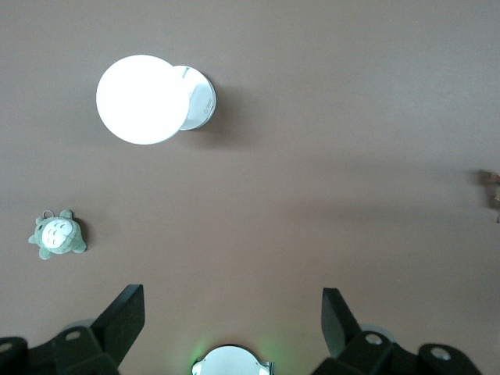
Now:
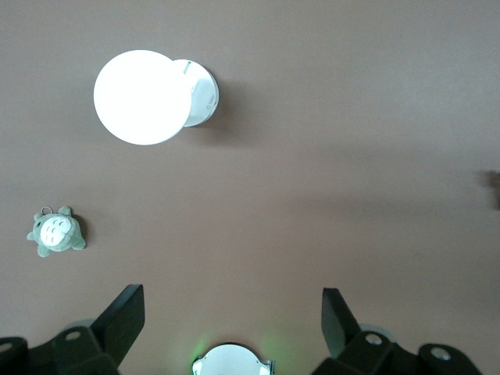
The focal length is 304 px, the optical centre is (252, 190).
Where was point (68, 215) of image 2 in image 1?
[69, 218]
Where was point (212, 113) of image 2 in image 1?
[209, 117]
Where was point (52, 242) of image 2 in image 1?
[54, 244]
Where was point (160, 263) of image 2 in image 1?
[159, 265]
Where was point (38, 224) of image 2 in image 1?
[40, 227]
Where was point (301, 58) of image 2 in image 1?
[295, 64]
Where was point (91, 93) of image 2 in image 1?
[92, 99]
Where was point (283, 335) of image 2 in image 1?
[282, 336]
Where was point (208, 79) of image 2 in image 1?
[205, 84]
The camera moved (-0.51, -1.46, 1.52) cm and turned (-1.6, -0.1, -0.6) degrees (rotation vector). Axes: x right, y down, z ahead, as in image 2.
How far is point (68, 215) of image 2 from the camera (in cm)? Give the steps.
Match in image 1: (69, 218)
Lens distortion: small
With the camera's turn undone = (69, 218) rotated by (1.6, 0.1, 0.6) degrees = (70, 208)
Disparity in y = 208 - 215 = -7 px, too small to triangulate
Depth ≈ 64.5 cm
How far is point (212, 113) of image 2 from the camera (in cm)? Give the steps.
Match in image 1: (209, 117)
Lens distortion: small
With the camera's turn undone = (209, 117) rotated by (1.6, 0.1, 0.6) degrees = (210, 108)
Disparity in y = 108 - 113 = -5 px, too small to triangulate
Depth ≈ 57.2 cm
